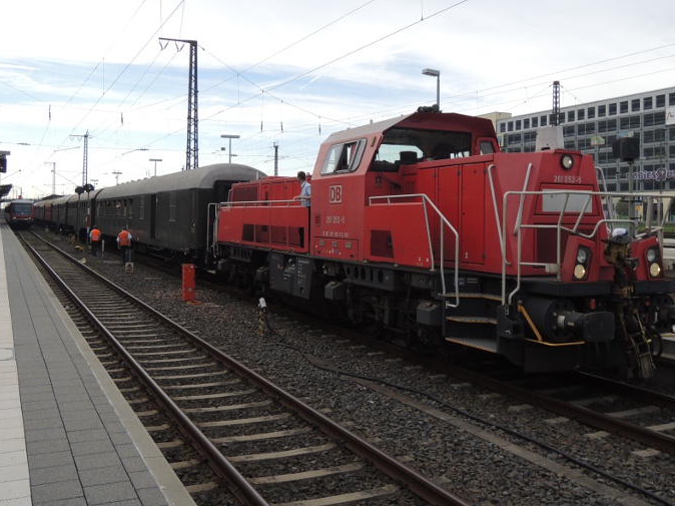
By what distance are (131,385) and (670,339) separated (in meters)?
6.88

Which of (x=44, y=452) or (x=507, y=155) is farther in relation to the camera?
(x=507, y=155)

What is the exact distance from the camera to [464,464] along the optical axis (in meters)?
5.43

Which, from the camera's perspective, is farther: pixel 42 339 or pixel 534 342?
pixel 42 339

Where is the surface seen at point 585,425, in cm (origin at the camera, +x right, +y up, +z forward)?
(253, -176, 641)

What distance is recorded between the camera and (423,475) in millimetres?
5135

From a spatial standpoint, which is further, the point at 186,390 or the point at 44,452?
the point at 186,390

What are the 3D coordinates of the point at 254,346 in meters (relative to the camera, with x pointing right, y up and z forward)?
(-1.36, -1.53, 10.33)

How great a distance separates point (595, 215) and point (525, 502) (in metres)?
4.21

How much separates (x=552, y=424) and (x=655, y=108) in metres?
71.1

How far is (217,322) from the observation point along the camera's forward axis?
1255 cm

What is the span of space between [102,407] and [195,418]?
99cm

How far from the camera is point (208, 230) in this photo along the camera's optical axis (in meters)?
17.8

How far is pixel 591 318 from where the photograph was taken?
6.27 m

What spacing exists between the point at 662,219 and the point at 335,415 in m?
4.59

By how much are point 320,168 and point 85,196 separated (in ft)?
99.3

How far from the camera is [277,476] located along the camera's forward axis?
207 inches

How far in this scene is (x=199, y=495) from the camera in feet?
15.9

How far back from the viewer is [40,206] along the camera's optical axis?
65.7m

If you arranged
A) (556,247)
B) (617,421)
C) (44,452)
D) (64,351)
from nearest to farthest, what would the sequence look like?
(44,452), (617,421), (556,247), (64,351)

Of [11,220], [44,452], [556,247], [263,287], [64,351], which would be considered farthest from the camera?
[11,220]

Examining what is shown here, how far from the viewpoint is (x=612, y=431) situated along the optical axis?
243 inches

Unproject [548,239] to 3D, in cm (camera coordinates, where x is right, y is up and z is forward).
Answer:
(249, 15, 737)
